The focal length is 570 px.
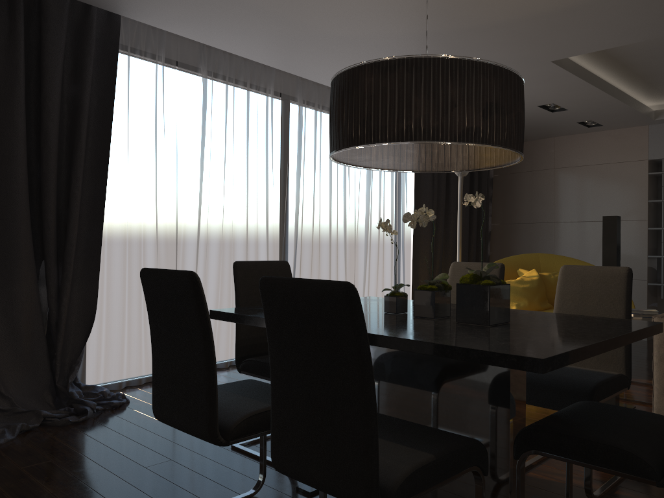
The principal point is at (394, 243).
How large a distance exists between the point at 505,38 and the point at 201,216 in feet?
8.97

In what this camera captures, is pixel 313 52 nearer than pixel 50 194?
No

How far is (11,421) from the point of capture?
126 inches

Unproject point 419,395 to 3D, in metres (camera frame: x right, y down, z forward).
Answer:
(0.10, 0.62, 2.33)

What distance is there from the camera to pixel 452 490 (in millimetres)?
2220

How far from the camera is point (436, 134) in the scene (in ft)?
6.52

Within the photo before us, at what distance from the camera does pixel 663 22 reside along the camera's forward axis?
3.64m

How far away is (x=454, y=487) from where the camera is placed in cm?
221

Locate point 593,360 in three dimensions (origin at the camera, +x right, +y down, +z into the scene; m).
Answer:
(0.97, 0.57, 2.79)

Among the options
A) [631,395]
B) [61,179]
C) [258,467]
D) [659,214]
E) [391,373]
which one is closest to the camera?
[391,373]

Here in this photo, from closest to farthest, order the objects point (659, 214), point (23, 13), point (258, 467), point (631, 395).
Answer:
point (258, 467)
point (23, 13)
point (631, 395)
point (659, 214)

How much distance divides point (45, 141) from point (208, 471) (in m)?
2.28

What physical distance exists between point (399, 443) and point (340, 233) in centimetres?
453

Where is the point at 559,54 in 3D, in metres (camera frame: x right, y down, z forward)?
(1.24, -1.41, 4.26)

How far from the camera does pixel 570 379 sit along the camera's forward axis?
2463mm

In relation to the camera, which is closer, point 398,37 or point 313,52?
point 398,37

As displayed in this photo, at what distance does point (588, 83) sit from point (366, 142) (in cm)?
360

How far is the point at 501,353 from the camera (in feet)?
5.13

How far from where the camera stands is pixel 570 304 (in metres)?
2.89

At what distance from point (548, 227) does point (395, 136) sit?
5775 mm

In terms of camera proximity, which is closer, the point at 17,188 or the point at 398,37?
the point at 17,188

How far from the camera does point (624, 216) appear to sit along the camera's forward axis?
6778mm

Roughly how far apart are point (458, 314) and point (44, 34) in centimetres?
311
